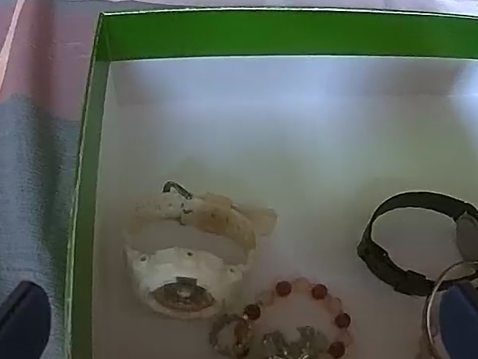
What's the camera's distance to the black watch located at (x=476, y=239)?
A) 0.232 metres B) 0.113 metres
A

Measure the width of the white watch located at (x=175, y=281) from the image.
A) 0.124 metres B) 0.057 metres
B

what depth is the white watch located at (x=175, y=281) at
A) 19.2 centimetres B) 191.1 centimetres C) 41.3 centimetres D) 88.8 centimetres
A

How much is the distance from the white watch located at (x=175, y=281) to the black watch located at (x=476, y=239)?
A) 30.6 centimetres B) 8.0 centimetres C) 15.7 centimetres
C

